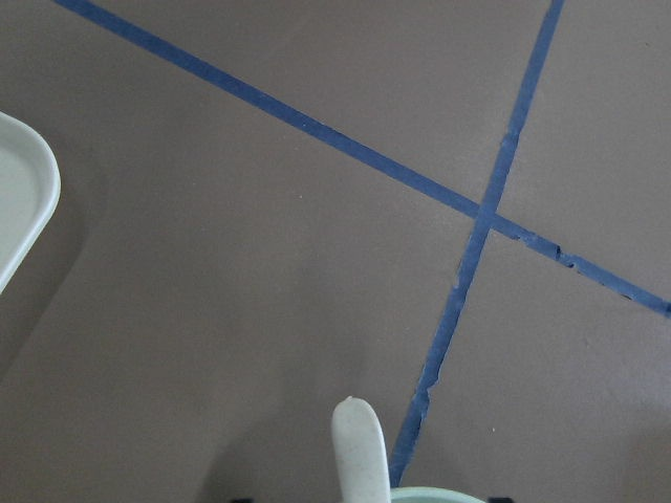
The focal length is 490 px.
<question>the spot at pixel (x=161, y=312) vs the spot at pixel (x=224, y=16), which is further away
Reply in plain English.</question>
<answer>The farther one is the spot at pixel (x=224, y=16).</answer>
<question>Estimate how far the spot at pixel (x=100, y=133) lies from the spot at pixel (x=185, y=17) in the physical scene. Reply in plain English.</question>
<answer>The distance is about 83 mm.</answer>
<question>So how far away from us is the spot at pixel (x=658, y=461) in this picture? Reply in plain English.</question>
<answer>It's about 263 mm away.</answer>
<question>How far away does the spot at pixel (x=384, y=330) sit from the point where this was shot? Reply in plain English.</question>
<answer>I'd estimate 249 mm.</answer>
<question>is the spot at pixel (x=185, y=17) further away than 100 mm from cam
True or false?</question>
<answer>True.</answer>
<question>Camera distance of the spot at pixel (x=255, y=215)? Reply in plain English.</question>
<answer>249 mm or so.</answer>
<question>distance from the spot at pixel (x=255, y=215) to the spot at pixel (x=161, y=312)? Reply in plain English.</question>
<answer>It's about 66 mm.</answer>
